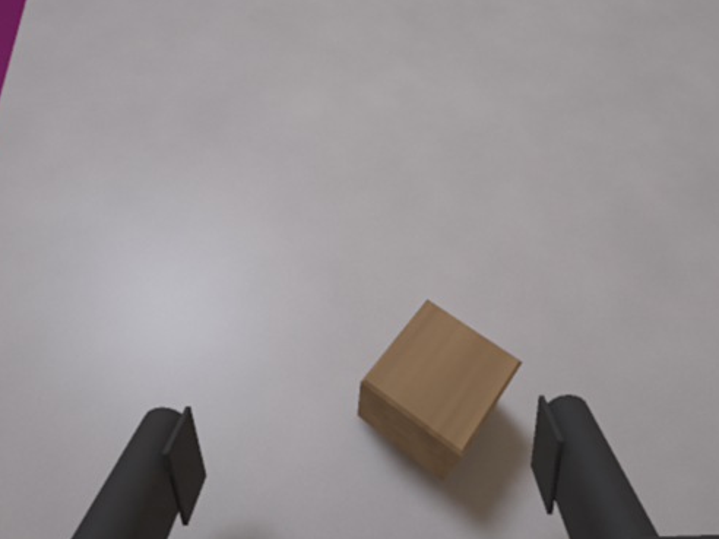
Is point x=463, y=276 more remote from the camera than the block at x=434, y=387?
Yes.
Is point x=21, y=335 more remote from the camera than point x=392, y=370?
Yes.
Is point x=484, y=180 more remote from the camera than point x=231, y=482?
Yes.
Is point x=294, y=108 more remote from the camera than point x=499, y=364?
Yes.
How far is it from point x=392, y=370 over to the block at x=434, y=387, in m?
0.012 meters.
